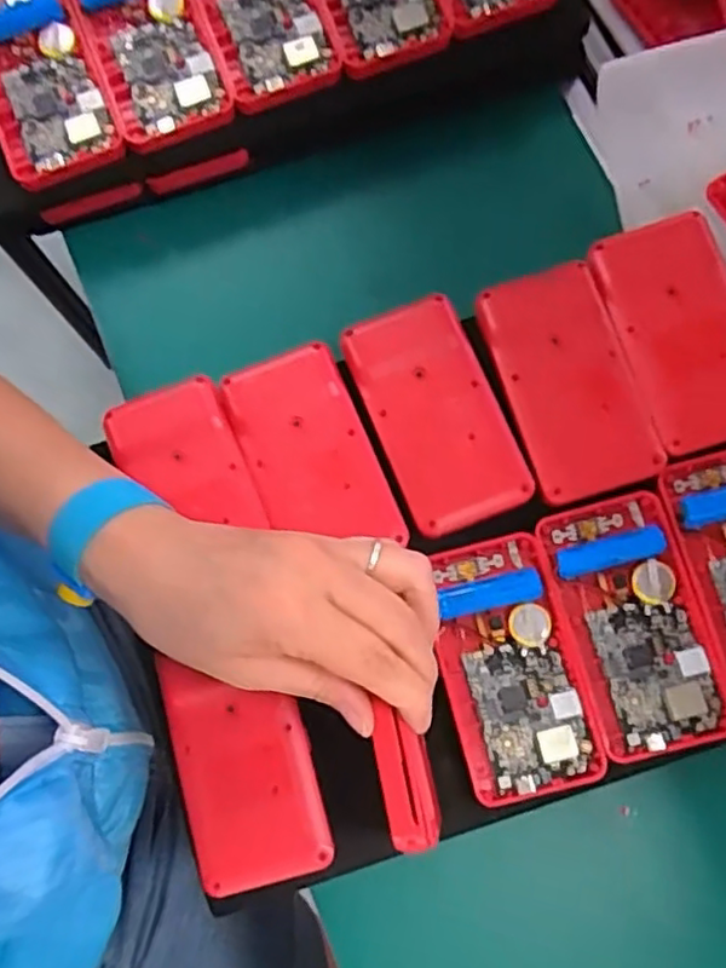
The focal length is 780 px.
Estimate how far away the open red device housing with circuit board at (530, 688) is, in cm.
38.1
